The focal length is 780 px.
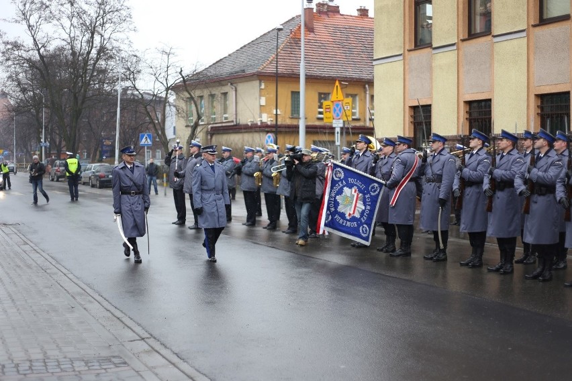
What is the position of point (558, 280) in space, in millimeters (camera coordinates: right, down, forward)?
(3601, 1194, 10266)

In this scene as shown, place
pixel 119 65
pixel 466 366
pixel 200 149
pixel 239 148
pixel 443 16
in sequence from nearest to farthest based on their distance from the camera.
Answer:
pixel 466 366, pixel 200 149, pixel 443 16, pixel 239 148, pixel 119 65

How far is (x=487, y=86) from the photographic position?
18.9m

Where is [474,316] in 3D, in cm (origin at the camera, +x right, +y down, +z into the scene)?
(198, 132, 814)

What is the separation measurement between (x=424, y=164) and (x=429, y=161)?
1.26 feet

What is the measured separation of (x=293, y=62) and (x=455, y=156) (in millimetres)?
37083

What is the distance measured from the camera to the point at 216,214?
12164 millimetres

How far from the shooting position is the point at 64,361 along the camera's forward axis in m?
6.27

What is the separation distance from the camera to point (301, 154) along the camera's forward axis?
14258mm

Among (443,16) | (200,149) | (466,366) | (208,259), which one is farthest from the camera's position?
(443,16)

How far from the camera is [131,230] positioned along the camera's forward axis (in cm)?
1228

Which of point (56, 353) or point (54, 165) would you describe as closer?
point (56, 353)

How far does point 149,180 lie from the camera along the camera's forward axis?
118 ft

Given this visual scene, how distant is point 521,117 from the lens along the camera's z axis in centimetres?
1789

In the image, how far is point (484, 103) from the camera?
63.2 ft

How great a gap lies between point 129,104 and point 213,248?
52.7 m

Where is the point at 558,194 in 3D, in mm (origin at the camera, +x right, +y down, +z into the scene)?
(3395, 54, 9656)

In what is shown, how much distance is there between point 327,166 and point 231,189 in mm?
8629

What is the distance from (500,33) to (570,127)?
3270mm

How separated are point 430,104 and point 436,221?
30.9ft

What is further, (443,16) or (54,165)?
(54,165)

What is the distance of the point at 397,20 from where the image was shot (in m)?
21.9

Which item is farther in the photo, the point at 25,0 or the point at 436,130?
the point at 25,0
